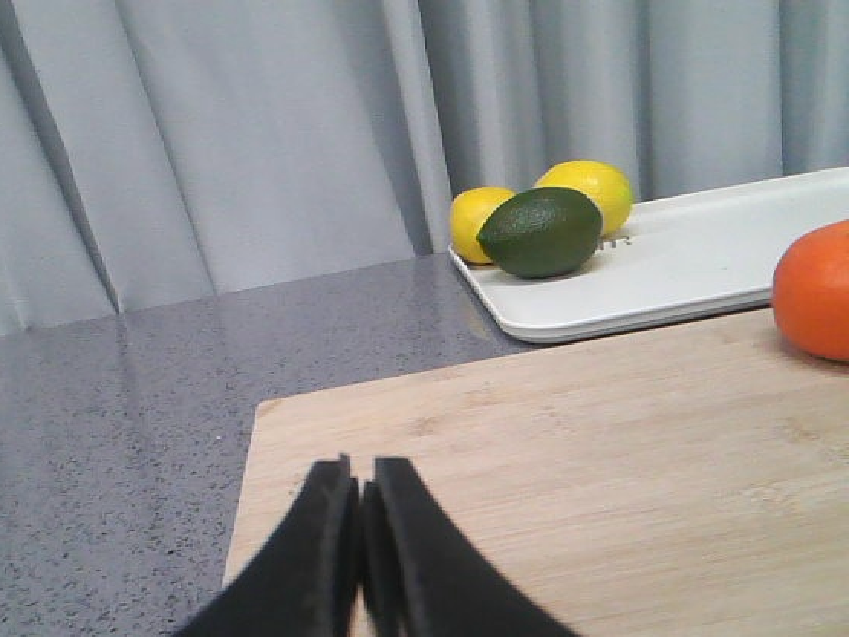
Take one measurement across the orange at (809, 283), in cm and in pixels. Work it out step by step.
True size: about 5.2 cm
Endpoints: (809, 233), (809, 354)
Apparent size = 354 - 233 = 121 px
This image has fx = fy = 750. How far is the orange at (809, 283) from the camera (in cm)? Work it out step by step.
Depth = focal length * true size / apparent size = 750 * 5.2 / 121 = 32.2 cm
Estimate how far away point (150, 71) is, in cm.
61.9
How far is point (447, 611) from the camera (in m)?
0.070
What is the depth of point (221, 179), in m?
0.650
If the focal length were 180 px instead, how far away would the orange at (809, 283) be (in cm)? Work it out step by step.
Depth = focal length * true size / apparent size = 180 * 5.2 / 121 = 7.7 cm
